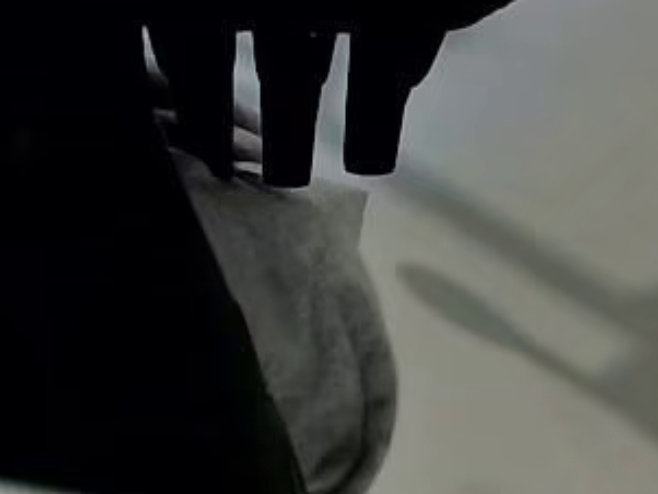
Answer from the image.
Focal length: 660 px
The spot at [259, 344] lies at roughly 12.0 cm from the camera.
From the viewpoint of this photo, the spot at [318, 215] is 11.4 cm away.
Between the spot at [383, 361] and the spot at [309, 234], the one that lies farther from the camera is the spot at [383, 361].
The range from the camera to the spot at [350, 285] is 12.8 cm.
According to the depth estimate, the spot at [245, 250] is 11.0 cm from the camera.
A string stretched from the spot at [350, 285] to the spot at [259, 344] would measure 2.1 cm.
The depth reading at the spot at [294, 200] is 11.1 cm.
